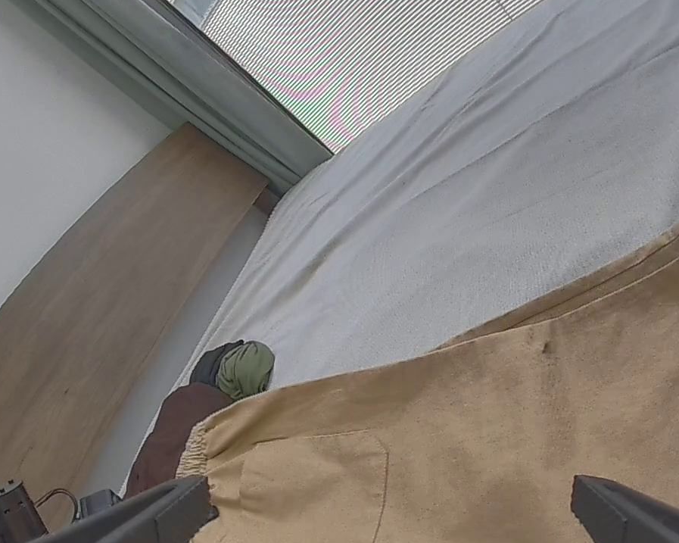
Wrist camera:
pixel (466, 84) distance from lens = 0.75 m
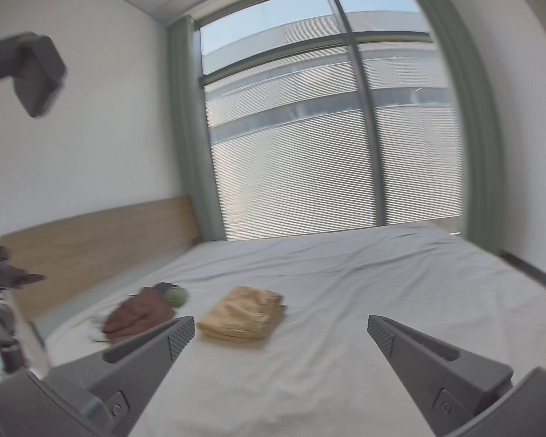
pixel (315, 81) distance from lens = 1.37 m
